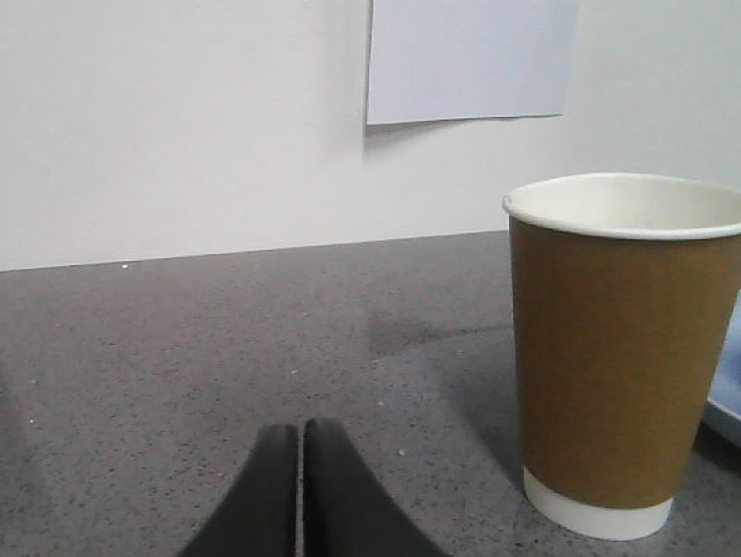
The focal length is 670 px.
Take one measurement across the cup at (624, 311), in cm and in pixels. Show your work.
Physical span ≈ 14.8 cm
Endpoints: (624, 174), (624, 540)
Span in the image = 540 - 174 = 366 px
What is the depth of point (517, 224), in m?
0.250
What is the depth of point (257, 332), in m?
0.463
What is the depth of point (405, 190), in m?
0.670
